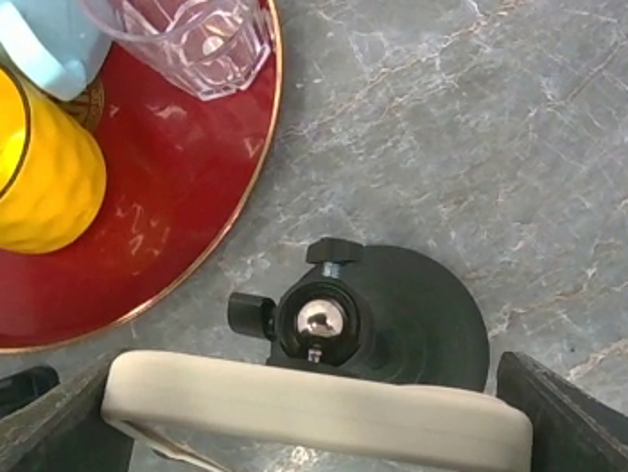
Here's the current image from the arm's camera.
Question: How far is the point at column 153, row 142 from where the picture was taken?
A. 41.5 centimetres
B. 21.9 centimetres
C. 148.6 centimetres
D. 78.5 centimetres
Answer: A.

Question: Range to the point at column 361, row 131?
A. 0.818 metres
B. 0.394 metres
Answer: B.

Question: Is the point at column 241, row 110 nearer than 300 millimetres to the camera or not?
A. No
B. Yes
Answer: A.

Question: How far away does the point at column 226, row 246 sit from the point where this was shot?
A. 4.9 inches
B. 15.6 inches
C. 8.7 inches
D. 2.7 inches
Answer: B.

